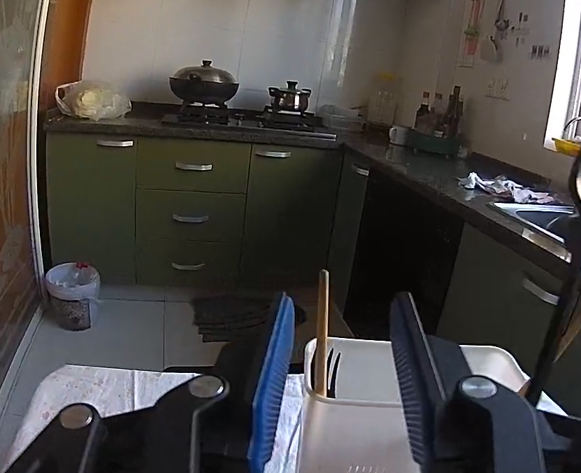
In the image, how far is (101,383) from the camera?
41.8cm

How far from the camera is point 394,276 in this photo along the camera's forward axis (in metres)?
1.387

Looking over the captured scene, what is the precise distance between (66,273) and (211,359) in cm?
72.2

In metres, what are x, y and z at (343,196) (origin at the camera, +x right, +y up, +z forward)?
(0.228, 0.170, 1.837)

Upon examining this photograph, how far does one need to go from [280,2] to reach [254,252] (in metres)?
1.309

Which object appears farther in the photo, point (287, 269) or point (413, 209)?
point (287, 269)

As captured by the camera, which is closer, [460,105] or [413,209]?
[413,209]

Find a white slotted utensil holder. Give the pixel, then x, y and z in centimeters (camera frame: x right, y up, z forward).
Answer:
(377, 469), at (5.2, -15.4, 24.8)

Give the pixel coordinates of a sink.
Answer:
(547, 217)

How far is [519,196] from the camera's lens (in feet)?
3.601

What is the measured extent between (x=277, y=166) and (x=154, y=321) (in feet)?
2.788

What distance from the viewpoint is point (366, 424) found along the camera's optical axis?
9.03 inches

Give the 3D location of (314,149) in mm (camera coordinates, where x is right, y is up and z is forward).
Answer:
(102, 369, 1801)

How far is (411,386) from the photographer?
0.086 m

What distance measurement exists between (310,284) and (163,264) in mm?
703

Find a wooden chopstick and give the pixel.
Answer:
[321, 333]

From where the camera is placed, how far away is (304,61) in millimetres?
2192

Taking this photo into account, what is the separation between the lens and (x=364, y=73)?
229.1 centimetres

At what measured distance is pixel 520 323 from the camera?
815 mm
